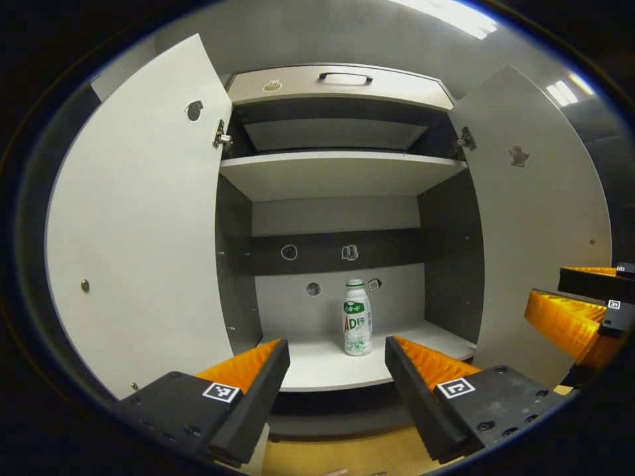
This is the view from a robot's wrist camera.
Ranking the spot at (452, 120) and the spot at (439, 256) by depth, the farther comes out as the spot at (439, 256).
Ranking the spot at (197, 123) and the spot at (241, 237) by depth, the farther comes out as the spot at (241, 237).
Ranking the spot at (214, 254) and the spot at (340, 162) by depth, the farther comes out as the spot at (340, 162).
From the lens, the spot at (192, 281) is about 230 mm away.
The spot at (439, 256) and the spot at (241, 237) sit about 503 mm from each other.
The 3D distance between the spot at (452, 120) and the spot at (192, 281) comes to 588 mm.
The real-world distance between the spot at (340, 162) and the spot at (197, 123) is approximately 253 mm.
